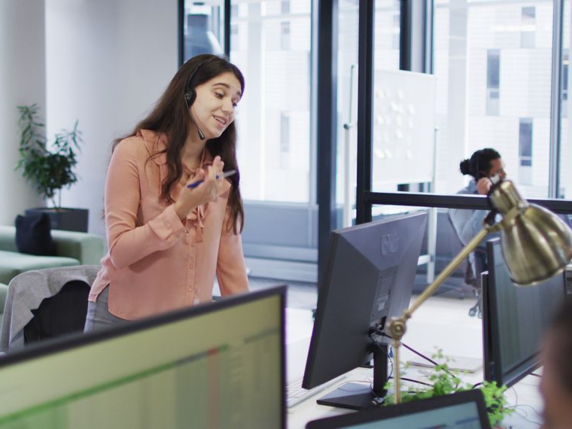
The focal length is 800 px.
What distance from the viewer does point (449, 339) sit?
8.15 feet

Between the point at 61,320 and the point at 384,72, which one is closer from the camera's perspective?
the point at 61,320

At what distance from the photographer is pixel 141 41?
22.0 ft

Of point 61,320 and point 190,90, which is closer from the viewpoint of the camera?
point 190,90

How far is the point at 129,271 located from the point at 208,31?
498 centimetres

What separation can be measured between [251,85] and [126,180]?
546 centimetres

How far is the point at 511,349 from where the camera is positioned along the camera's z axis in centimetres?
178

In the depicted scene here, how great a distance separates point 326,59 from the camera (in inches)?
221

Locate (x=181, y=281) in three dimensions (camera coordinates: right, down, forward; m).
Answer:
(-0.27, 0.17, 2.06)

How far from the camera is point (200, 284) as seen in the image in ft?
6.88

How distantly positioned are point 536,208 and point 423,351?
111cm

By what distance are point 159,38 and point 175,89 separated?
472 cm

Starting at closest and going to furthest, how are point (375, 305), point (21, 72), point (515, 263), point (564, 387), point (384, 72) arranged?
1. point (564, 387)
2. point (515, 263)
3. point (375, 305)
4. point (384, 72)
5. point (21, 72)

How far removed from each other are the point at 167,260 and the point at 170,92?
45 cm

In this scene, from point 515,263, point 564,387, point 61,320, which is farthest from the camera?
point 61,320

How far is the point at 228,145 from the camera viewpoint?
226cm

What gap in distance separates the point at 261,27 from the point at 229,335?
639 cm

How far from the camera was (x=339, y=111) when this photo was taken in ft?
19.2

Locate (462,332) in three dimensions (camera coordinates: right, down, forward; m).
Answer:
(0.57, 0.38, 2.59)

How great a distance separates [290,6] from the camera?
7000 millimetres

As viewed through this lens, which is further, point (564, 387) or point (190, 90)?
point (190, 90)

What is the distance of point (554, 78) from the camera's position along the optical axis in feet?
18.6

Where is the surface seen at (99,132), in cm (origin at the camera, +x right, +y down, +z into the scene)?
(-161, -71, 691)
